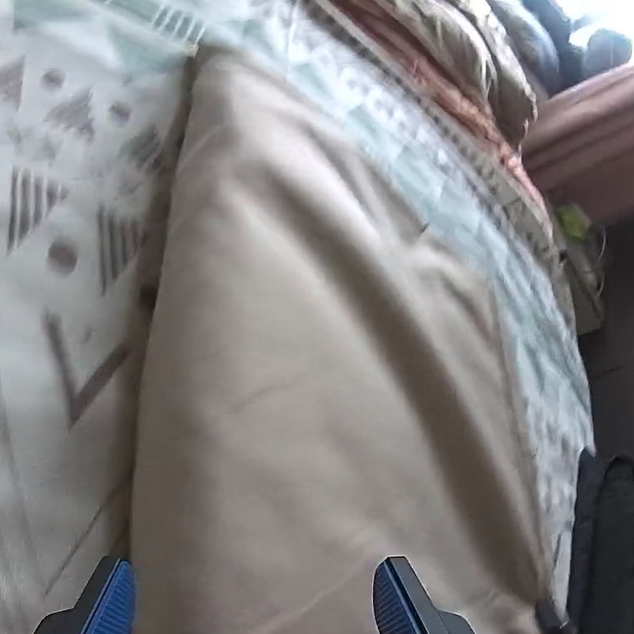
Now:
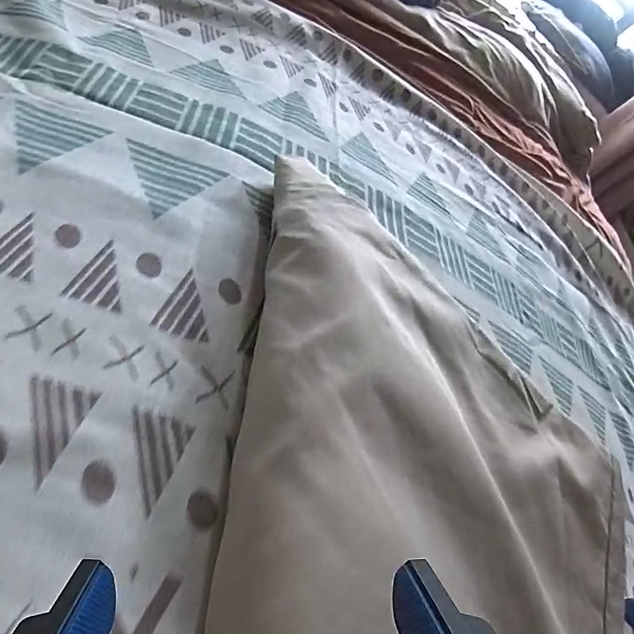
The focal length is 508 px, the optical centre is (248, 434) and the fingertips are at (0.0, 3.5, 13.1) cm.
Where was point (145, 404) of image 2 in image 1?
[109, 208]
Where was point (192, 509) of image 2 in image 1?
[143, 296]
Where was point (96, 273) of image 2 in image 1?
[74, 108]
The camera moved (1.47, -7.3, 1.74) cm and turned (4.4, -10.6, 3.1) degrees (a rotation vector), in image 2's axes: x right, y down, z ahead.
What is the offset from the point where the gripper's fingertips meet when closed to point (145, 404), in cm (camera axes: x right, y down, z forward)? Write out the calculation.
Match in image 1: (109, 208)
Lens distortion: too large to triangulate
Depth ≈ 21.2 cm
Right of the camera = (x - centre x) * depth / focal length = (145 - 248) * 21.2 / 508 = -4.3 cm
Down from the camera = (y - centre y) * depth / focal length = (404 - 434) * 21.2 / 508 = -1.3 cm
From the fingertips = (right, down, depth) - fingertips = (-4.3, -1.3, 21.2) - (0.0, 3.5, 13.1) = (-4.3, -4.8, 8.1) cm
Between the fingers? no
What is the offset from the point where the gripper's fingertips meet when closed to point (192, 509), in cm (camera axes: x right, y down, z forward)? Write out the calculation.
Match in image 1: (143, 296)
Lens distortion: small
Corrected for the turn = (143, 296) rotated by (-4.4, 10.6, -3.1) degrees = (233, 343)
Parallax in y = 343 - 509 = -166 px
Pixels from centre = 343 - 434 = -91 px
Depth = (focal length * move down - pixels from centre * move ahead) / parallax = (508 * (-7.3) - (-91) * 1.74) / (-166) = (-3708.4 - (-158.34)) / (-166) = -3550.06 / (-166) = 21.4 cm
Right of the camera = (x - centre x) * depth / focal length = (192 - 248) * 21.4 / 508 = -2.4 cm
Down from the camera = (y - centre y) * depth / focal length = (509 - 434) * 21.4 / 508 = 3.2 cm
From the fingertips = (right, down, depth) - fingertips = (-2.4, 3.2, 21.4) - (0.0, 3.5, 13.1) = (-2.4, -0.3, 8.3) cm
Between the fingers? no
